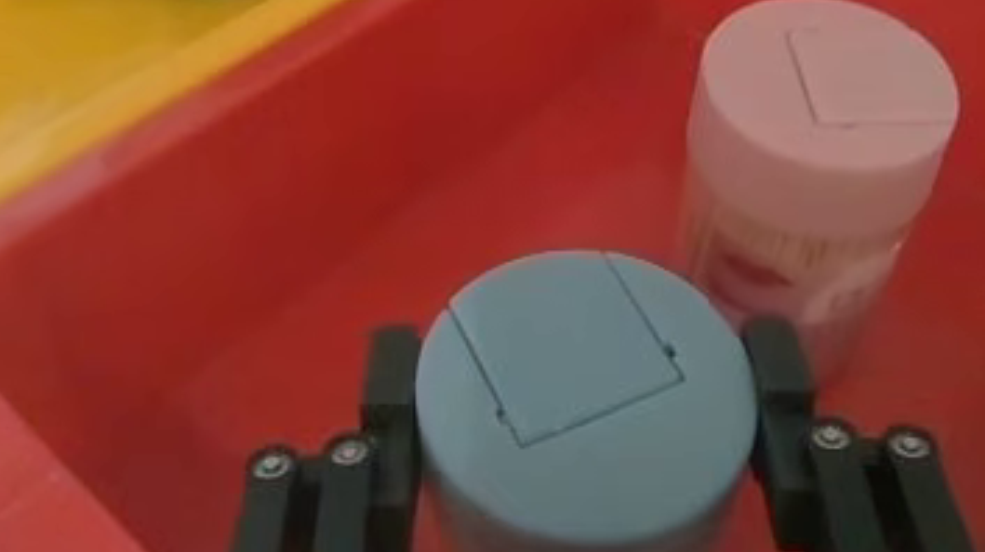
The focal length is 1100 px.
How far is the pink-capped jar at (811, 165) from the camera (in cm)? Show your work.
Real span ≈ 4.7 cm
Edges: (691, 103), (915, 218)
Span in the image = √((915 - 691)² + (218 - 103)²) = 252 px
Distance = focal length · real span / span in the image = 1100 · 4.7 / 252 = 20.5 cm
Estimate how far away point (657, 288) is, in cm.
17.0
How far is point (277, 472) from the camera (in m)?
0.146
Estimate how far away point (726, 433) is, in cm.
15.5
